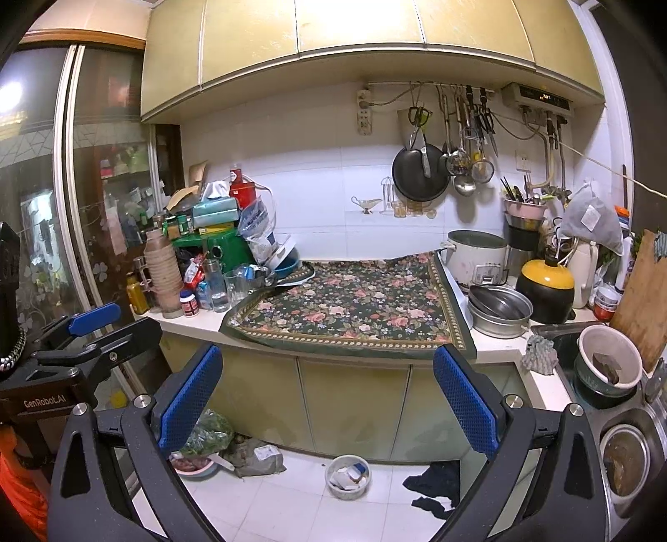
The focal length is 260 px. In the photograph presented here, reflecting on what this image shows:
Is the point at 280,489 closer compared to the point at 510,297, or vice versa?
the point at 510,297

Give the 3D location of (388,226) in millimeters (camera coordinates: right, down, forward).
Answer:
(237, -190, 1073)

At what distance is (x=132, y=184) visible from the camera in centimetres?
88.4

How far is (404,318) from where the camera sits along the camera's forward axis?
75.3 centimetres

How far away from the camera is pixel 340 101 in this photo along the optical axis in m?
0.90

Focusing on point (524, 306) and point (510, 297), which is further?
point (510, 297)

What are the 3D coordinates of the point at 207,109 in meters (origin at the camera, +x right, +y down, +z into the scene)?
(-0.587, -0.770, 0.924)

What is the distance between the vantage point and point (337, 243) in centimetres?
114.9

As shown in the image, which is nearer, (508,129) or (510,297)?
(510,297)

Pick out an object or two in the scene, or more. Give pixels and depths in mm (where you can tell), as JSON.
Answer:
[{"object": "rice cooker", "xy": [480, 258], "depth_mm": 775}, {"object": "sink", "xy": [612, 419]}]

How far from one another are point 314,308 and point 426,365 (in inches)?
15.93

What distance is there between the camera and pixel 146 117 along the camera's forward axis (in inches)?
30.20

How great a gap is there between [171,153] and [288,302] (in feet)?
3.50

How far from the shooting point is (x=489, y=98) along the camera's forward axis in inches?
28.65

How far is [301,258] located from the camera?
121.2 centimetres

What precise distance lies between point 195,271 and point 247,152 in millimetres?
607

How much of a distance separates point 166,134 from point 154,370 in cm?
124.8

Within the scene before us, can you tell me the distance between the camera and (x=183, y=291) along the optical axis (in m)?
0.81
